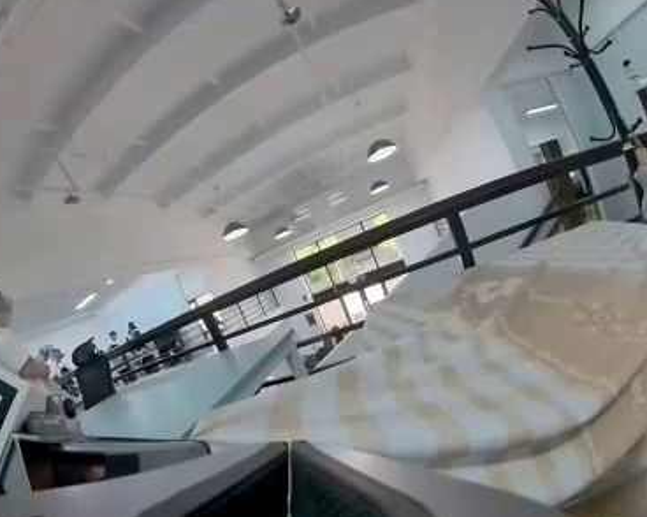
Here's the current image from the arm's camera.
how much farther the spot at (183, 115) is than the spot at (178, 400): 2.7 metres
the spot at (248, 247) distance from viewpoint: 6.7 metres
distance the spot at (248, 247) to the spot at (218, 340): 5.5 metres
